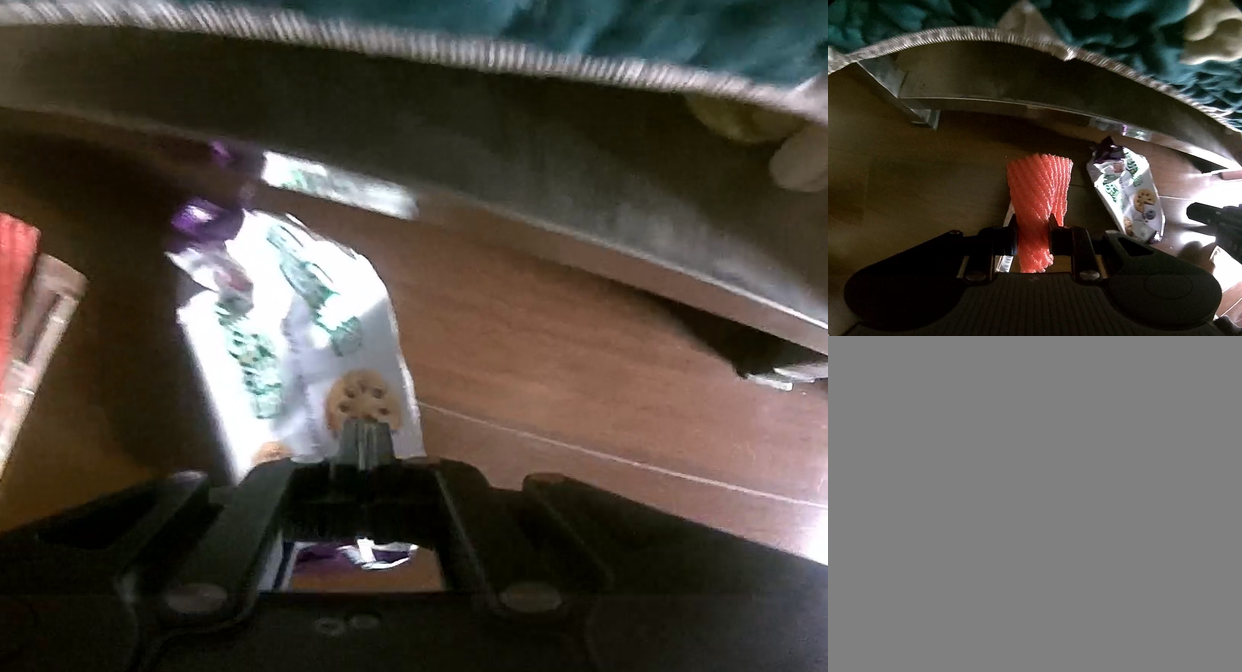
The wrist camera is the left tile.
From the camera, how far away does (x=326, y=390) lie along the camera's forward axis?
232 mm

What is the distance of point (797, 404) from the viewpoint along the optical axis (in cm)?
25.0

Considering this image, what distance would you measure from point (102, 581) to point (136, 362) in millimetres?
221

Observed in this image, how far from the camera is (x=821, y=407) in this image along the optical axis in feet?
0.82

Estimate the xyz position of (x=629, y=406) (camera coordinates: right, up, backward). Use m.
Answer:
(0.102, -0.034, -0.253)

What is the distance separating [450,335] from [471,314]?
1.4 centimetres

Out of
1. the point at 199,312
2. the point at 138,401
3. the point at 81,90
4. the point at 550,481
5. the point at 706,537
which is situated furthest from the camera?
the point at 138,401

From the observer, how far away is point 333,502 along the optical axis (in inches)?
3.84

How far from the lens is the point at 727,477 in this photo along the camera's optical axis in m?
0.25

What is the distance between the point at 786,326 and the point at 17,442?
35.5 cm

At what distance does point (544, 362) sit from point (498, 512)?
0.601 ft

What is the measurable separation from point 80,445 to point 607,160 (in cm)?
26.7

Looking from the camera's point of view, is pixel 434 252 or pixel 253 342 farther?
pixel 434 252

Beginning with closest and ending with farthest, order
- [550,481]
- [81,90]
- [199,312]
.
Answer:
[550,481] < [81,90] < [199,312]

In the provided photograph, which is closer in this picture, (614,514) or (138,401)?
(614,514)

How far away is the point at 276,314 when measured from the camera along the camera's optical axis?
0.22 metres

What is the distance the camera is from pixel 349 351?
231 millimetres

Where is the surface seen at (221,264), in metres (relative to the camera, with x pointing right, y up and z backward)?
(-0.073, 0.027, -0.205)

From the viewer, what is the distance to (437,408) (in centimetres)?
25.6

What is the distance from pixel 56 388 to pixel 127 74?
0.576 ft

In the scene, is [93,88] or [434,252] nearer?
[93,88]

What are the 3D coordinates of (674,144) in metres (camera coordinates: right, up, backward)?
(0.082, 0.058, -0.155)

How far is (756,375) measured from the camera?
0.25 meters
